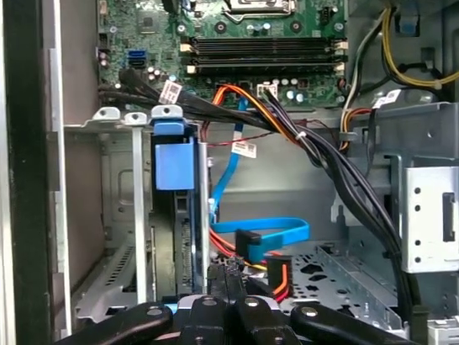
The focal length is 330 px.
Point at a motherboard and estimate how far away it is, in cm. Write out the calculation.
Location: (201, 16)
Opposite edges: (98, 25), (345, 25)
Size in pixels = 345 − 98 = 247 px
Real size ≈ 24.3 cm
Distance = focal length × real size ÷ size in pixels = 330 × 24.3 ÷ 247 = 32.5 cm
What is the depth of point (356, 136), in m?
0.300
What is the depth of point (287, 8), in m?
0.326
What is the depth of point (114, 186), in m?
0.342
